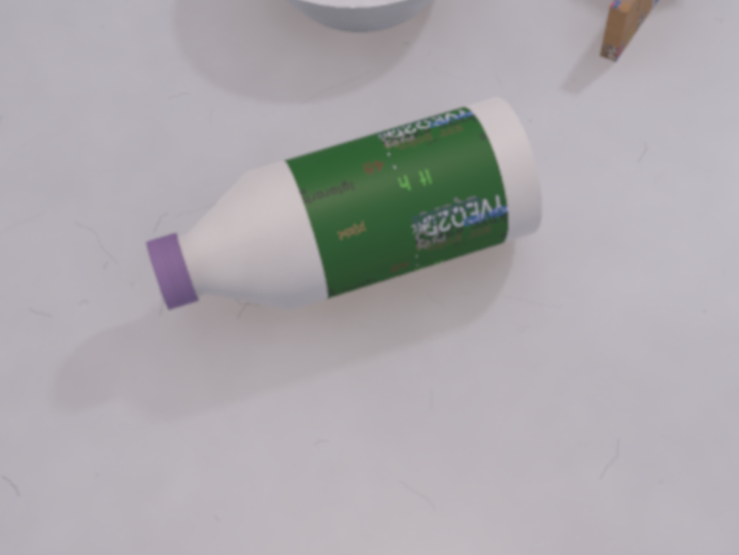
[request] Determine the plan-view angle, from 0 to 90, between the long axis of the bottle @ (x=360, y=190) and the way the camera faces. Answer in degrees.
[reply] 75 degrees
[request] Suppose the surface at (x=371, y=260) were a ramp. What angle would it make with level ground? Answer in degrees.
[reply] 76 degrees
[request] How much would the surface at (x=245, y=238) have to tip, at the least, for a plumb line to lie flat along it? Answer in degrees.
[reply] 52 degrees
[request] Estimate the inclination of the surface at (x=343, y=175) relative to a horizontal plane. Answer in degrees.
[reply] 2 degrees
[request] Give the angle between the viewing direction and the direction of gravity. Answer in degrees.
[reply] 33 degrees
